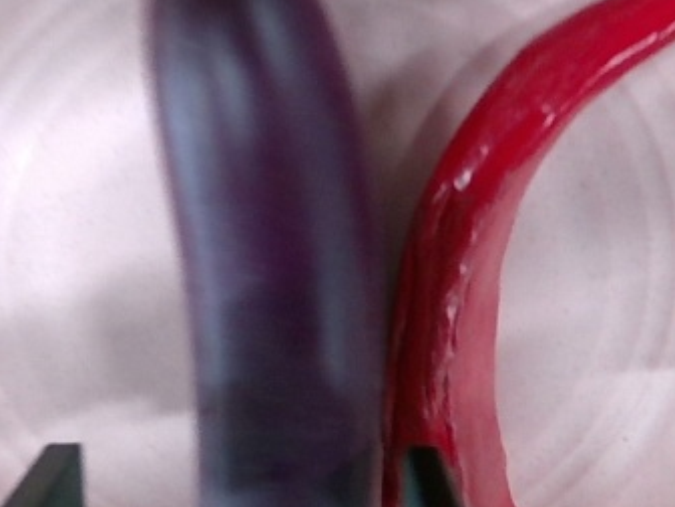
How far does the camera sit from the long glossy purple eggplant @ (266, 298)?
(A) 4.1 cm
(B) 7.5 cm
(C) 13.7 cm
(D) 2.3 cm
(C)
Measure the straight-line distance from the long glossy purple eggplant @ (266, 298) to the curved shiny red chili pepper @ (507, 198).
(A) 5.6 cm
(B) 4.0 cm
(A)
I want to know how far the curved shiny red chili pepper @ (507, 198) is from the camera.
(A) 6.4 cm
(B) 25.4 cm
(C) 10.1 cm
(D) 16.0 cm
(D)
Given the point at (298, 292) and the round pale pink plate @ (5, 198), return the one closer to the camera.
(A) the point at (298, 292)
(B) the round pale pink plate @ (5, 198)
(A)
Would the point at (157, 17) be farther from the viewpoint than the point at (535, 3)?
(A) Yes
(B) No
(B)
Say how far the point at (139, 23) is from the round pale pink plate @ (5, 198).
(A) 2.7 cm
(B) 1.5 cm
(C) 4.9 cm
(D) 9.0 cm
(C)
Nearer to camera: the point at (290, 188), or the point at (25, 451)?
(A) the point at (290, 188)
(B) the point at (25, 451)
(A)
